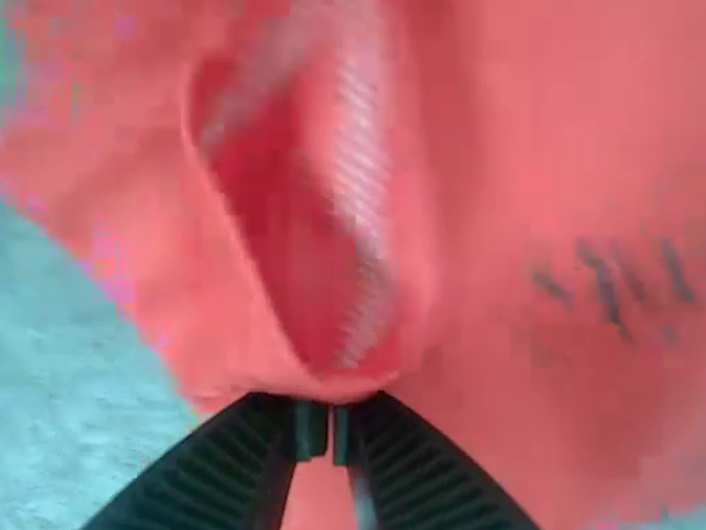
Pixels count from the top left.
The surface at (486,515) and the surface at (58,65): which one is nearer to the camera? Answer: the surface at (486,515)
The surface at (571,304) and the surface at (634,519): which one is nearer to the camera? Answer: the surface at (571,304)
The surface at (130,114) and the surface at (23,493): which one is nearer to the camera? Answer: the surface at (130,114)
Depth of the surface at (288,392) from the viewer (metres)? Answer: 0.124 m
